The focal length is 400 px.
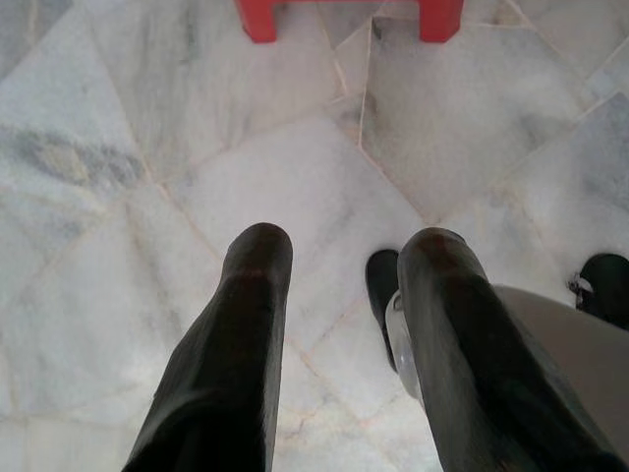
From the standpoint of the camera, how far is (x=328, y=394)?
658 millimetres

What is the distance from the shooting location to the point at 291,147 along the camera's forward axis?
0.657 m

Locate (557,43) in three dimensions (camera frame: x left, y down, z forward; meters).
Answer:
(-0.365, -0.294, 0.605)

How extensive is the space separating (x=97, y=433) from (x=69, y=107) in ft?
1.938

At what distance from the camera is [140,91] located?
0.693 m

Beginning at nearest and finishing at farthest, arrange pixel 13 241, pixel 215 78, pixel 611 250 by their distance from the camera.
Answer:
pixel 611 250 → pixel 215 78 → pixel 13 241

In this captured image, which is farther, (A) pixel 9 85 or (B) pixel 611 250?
(A) pixel 9 85

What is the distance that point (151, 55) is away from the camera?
68.9 cm

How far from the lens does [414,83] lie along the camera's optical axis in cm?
63.2

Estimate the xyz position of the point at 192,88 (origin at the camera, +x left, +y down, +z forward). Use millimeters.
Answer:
(217, -252, 678)

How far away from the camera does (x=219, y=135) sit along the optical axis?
67.2cm

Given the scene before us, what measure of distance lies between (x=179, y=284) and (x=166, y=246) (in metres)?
0.070

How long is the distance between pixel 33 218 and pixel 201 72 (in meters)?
0.412

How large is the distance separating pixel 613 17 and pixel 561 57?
89 mm

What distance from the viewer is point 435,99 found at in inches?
24.75

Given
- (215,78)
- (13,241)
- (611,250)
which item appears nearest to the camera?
(611,250)

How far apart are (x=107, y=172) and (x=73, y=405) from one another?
16.90 inches

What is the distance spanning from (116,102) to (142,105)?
1.97 inches

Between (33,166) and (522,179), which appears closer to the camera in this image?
(522,179)

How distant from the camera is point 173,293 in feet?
2.259

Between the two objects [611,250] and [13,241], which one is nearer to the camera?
[611,250]

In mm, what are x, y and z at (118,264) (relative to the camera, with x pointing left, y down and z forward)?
(355, 49, 703)

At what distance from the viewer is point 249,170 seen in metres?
0.666
